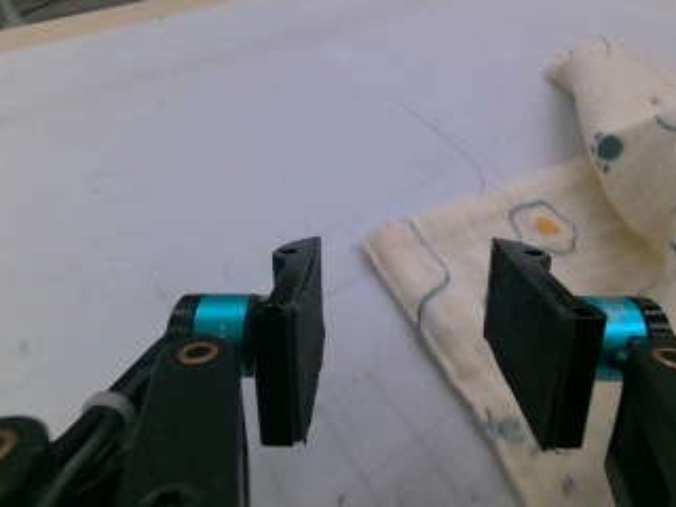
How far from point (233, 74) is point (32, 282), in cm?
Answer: About 14.6 cm.
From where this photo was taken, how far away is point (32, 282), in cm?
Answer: About 16.4 cm.
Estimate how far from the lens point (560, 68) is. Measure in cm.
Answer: About 25.8 cm.
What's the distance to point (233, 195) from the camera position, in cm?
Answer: About 19.2 cm.
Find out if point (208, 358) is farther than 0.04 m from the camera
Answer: Yep.
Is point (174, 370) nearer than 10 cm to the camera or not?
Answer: Yep.
